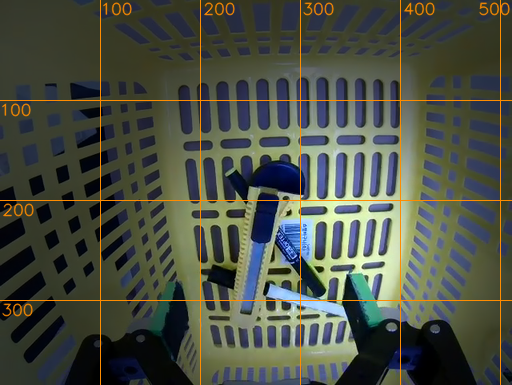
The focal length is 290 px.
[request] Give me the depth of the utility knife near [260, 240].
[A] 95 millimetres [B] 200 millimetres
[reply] B
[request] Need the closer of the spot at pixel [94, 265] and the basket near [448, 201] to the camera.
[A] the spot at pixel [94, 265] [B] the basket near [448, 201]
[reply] A
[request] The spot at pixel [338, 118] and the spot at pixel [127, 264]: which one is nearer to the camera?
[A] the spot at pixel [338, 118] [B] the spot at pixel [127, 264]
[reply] B
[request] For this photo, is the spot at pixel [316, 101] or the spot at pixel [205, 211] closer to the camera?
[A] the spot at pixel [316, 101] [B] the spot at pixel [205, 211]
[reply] A
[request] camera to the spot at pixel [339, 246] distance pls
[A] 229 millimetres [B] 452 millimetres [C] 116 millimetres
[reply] A
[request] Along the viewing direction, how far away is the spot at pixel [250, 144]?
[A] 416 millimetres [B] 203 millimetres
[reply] B
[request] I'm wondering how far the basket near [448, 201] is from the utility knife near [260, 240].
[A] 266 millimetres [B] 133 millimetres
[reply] B
